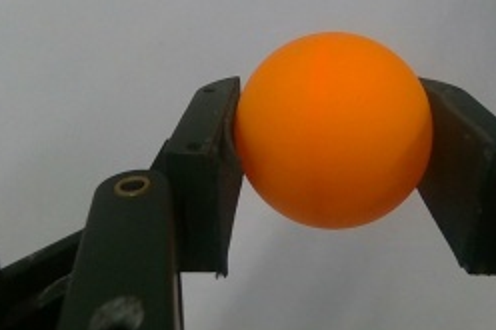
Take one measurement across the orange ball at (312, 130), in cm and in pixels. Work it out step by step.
Real size: about 4.1 cm
Endpoints: (235, 130), (431, 130)
Size in pixels = 431 - 235 = 196 px
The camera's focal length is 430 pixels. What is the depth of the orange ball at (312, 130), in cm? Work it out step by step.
Depth = focal length * real size / size in pixels = 430 * 4.1 / 196 = 9.0 cm
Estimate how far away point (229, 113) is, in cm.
9.4
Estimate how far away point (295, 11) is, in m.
0.229
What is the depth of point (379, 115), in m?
0.084
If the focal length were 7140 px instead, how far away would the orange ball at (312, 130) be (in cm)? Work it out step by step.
Depth = focal length * real size / size in pixels = 7140 * 4.1 / 196 = 149.4 cm
